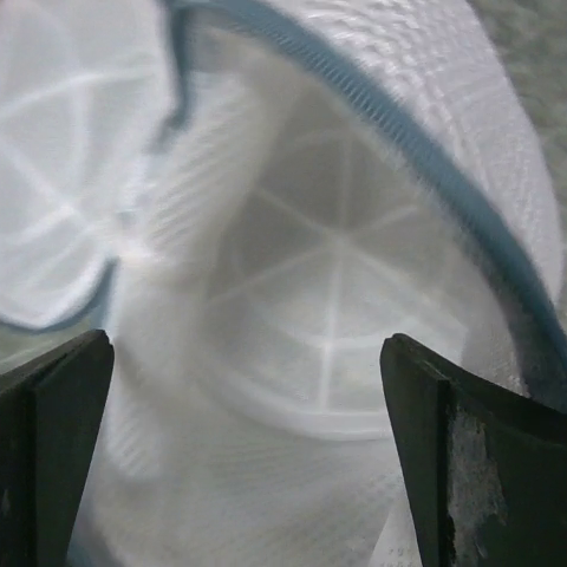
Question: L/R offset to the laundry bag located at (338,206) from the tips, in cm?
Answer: Just about 3.5 cm right.

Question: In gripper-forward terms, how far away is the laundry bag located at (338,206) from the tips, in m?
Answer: 0.076 m from the fingertips.

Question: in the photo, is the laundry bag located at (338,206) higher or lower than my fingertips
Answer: In the photo, the laundry bag located at (338,206) appears higher than the fingertips.

